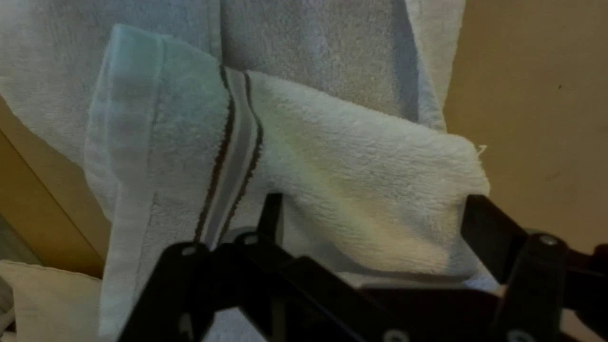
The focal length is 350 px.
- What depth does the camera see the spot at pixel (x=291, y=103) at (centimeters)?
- Looks like 15.4 cm.
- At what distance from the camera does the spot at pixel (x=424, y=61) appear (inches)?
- Roughly 6.4 in from the viewpoint.
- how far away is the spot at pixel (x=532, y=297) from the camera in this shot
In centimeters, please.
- 8.3 cm, roughly.
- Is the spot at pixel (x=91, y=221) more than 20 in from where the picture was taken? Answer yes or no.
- No
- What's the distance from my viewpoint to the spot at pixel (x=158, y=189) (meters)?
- It's about 0.164 m away.
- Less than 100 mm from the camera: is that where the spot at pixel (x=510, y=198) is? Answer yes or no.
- No
